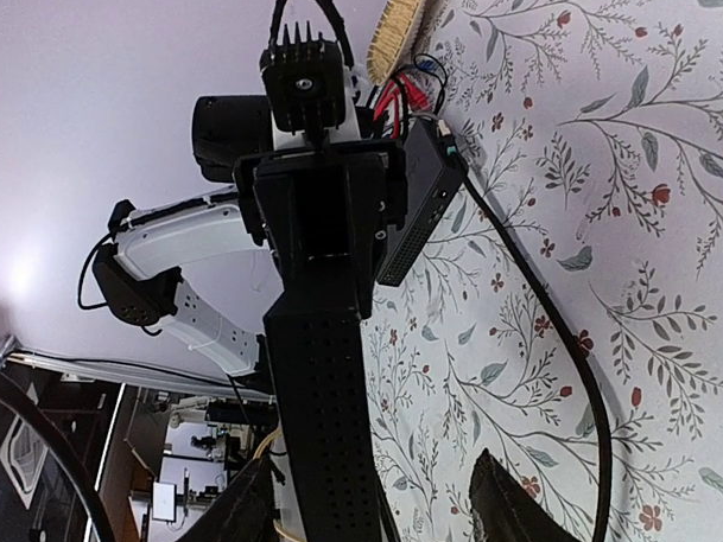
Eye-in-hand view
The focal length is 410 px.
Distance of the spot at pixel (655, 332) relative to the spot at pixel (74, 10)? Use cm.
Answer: roughly 89.6 centimetres
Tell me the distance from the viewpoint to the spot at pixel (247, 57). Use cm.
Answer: Estimated at 63.0 centimetres.
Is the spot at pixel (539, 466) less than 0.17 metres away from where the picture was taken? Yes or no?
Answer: no
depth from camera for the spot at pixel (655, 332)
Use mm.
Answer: The spot at pixel (655, 332) sits about 159 millimetres away.
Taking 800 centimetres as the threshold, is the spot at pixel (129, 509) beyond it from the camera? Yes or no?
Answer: no
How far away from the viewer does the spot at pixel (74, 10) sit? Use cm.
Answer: 49.5 centimetres or so.
